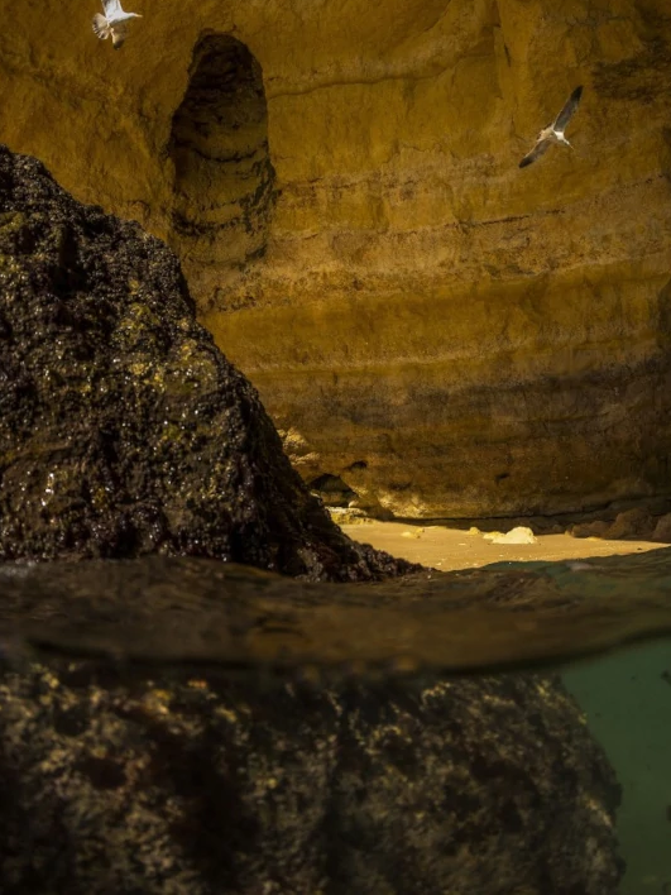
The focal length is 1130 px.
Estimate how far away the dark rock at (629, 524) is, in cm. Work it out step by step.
Opposite edges: (606, 530), (654, 526)
Actual span ≈ 29.1 cm
Apparent span = √((654 - 606)² + (530 - 526)²) = 48 px
Depth = focal length × actual span / apparent span = 1130 × 29.1 / 48 = 685.1 cm
